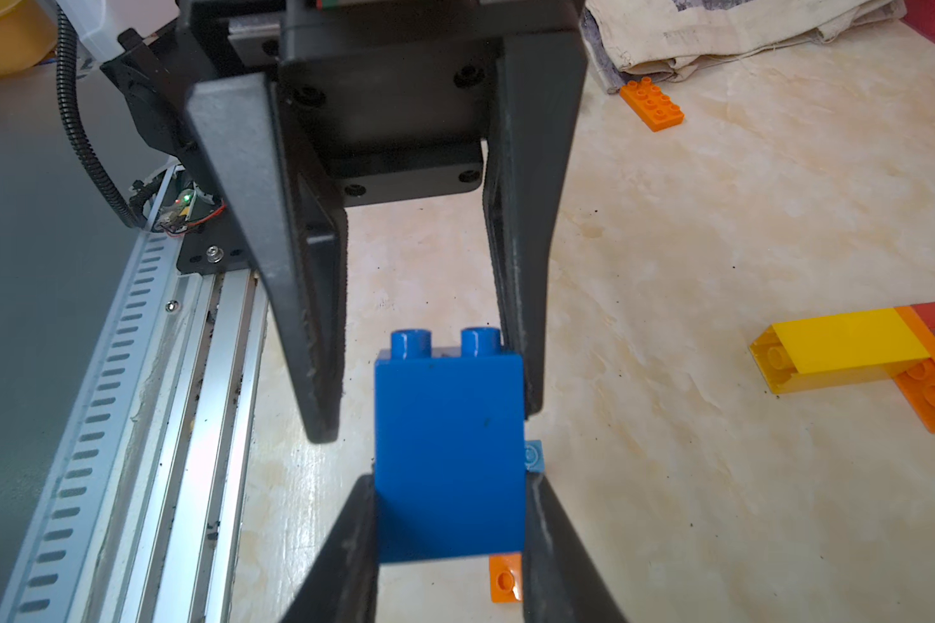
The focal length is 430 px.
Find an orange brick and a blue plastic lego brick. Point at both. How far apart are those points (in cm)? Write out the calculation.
Orange brick: pixel (643, 94), depth ≈ 43.2 cm
Blue plastic lego brick: pixel (449, 404), depth ≈ 9.2 cm
Offset in the image plane ≈ 27.1 cm
Depth offset = 43.2 − 9.2 = 34.0 cm
Straight-line distance = √(offset in the image plane² + depth offset²) = √(27.1² + 34.0²) = 43.5 cm
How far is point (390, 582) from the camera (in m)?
0.236
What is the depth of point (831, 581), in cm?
22.1
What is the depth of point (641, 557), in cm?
23.3
